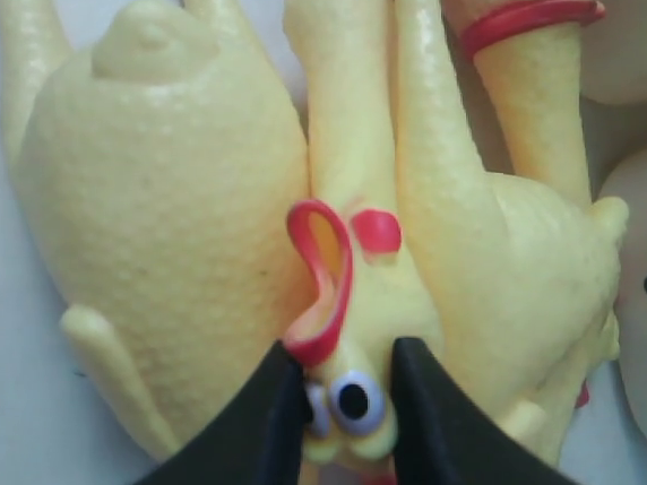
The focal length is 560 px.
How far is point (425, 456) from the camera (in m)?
0.076
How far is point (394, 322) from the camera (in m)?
0.112
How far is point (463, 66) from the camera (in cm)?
24.6
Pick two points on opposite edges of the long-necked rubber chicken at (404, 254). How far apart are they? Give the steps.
Real size ≈ 15.8 cm
Endpoints: (42, 254), (617, 254)
Apparent size = 617 - 42 = 575 px
